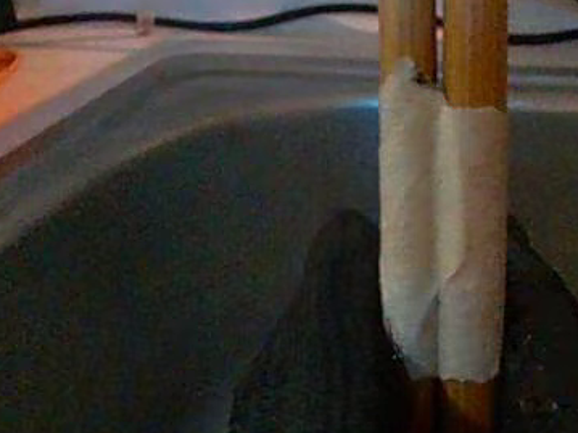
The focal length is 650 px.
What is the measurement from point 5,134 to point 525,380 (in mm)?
253

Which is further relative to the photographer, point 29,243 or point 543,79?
point 543,79

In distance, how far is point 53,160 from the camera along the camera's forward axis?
0.255 meters

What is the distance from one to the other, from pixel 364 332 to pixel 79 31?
1.177 ft

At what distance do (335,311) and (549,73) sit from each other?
255mm

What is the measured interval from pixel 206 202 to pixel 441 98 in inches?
8.99

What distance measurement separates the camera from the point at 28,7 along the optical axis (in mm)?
407

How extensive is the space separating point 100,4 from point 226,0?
0.251 feet

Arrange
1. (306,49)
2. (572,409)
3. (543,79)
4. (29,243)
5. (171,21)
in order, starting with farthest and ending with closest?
(171,21) → (306,49) → (543,79) → (29,243) → (572,409)

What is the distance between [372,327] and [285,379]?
0.43 inches

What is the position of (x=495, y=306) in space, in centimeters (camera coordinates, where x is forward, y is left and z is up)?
(6.6, -2.2, -0.9)

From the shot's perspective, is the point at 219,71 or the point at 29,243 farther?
the point at 219,71

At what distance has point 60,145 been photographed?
0.262 m

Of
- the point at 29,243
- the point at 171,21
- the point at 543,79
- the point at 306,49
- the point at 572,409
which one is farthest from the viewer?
the point at 171,21

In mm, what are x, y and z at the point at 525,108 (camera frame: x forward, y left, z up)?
(269, -102, 47)

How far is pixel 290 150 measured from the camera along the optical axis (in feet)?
0.971

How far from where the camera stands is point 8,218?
0.773 feet

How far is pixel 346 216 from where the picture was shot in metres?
0.087

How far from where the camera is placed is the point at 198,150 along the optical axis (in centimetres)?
28.7

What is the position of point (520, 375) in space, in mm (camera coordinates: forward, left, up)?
(63, -23, -16)

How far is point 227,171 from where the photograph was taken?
29.3 centimetres

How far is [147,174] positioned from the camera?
276mm

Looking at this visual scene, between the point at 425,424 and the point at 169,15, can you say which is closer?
the point at 425,424
